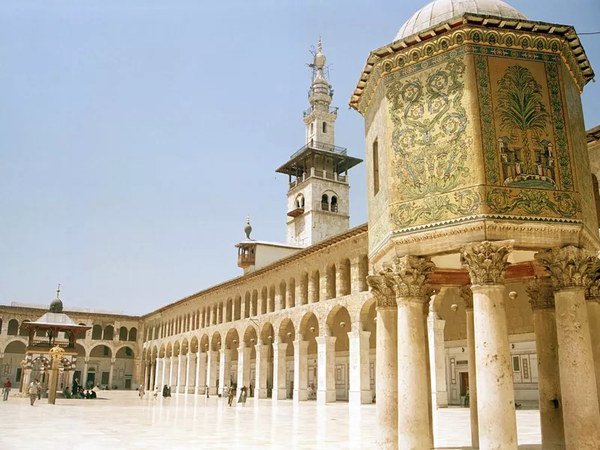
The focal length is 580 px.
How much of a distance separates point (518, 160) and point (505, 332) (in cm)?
211

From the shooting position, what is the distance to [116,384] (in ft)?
192

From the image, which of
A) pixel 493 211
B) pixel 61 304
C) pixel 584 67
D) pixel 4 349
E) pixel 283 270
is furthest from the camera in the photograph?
pixel 4 349

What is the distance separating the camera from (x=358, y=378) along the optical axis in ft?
78.7

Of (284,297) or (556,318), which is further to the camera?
(284,297)

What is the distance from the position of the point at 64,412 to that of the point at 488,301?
18.5 metres

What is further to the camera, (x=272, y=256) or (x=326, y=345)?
(x=272, y=256)

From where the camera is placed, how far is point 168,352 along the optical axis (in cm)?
4994

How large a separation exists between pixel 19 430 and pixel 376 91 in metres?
11.2

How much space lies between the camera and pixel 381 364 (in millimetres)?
7703

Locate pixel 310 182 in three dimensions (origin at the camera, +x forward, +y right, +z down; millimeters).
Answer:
(47750, 839, -3510)

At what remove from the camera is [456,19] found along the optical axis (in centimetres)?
723

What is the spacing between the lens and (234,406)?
82.5 ft

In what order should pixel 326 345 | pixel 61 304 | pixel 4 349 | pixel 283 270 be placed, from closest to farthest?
pixel 326 345 < pixel 283 270 < pixel 61 304 < pixel 4 349

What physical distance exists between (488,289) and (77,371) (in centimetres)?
5846

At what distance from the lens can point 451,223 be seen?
698 cm

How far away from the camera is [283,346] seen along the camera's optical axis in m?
31.2

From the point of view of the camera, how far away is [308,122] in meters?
50.7

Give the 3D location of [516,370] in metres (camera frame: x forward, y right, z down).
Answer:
(22.95, 8.62, 5.78)

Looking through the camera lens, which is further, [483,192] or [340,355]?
[340,355]

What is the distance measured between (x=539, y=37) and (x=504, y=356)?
4.08 meters

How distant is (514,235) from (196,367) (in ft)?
126

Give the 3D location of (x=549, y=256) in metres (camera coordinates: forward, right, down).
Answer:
(7.04, 3.05, 0.38)
